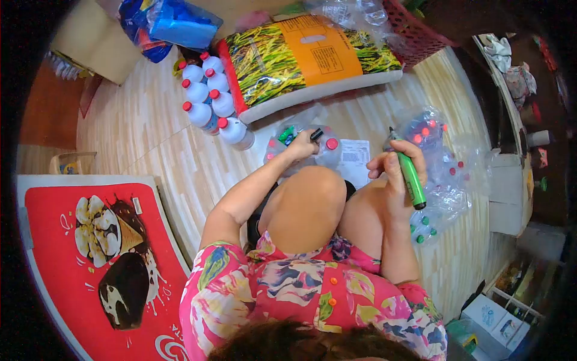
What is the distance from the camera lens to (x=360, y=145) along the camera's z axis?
2.374 ft

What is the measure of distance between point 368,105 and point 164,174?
99.2cm

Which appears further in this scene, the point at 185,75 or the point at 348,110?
the point at 348,110

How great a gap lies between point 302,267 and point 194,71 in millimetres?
703

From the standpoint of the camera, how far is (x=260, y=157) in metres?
0.711

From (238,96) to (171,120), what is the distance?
1.638 feet

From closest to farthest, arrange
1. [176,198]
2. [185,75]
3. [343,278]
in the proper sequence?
[343,278], [185,75], [176,198]

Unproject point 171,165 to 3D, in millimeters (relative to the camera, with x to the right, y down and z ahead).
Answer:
(-592, -62, 706)

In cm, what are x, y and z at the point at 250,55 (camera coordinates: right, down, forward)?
(-14.8, -37.4, 45.4)

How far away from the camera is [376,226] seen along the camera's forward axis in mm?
305

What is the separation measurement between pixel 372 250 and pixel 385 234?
5.0cm

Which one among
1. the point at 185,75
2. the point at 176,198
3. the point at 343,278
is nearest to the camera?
the point at 343,278

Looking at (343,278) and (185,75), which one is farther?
(185,75)

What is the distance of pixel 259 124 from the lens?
2.263ft

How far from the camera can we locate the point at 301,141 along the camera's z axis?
1.494ft

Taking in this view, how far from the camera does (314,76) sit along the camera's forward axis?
48.4cm

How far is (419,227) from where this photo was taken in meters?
0.531

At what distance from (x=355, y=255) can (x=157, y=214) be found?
0.725 metres

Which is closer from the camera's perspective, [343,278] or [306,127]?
[343,278]

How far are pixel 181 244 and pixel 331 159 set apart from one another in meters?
0.764

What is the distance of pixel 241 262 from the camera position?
251mm

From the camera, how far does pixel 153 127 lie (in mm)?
707

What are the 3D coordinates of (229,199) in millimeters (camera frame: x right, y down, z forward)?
(-140, 41, 355)
